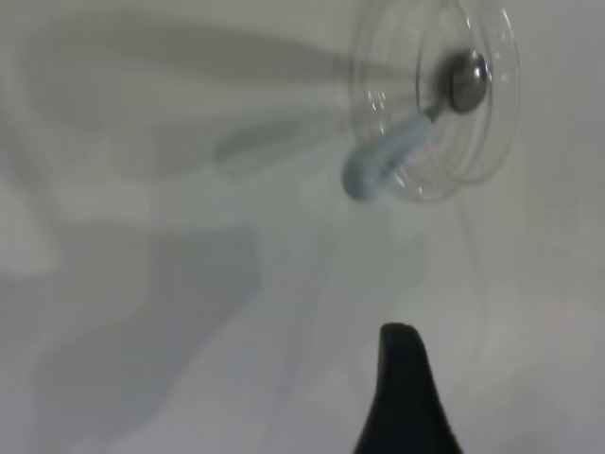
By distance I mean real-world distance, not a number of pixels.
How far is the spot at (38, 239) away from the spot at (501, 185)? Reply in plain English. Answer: 9.3 inches
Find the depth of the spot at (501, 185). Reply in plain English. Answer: 12.1 inches, roughly.
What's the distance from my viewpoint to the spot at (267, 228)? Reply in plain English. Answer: Depth: 7.8 inches.
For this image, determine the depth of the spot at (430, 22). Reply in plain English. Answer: Estimated at 9.7 inches.
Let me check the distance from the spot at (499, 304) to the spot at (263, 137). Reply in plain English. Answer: Looks like 7.5 inches.
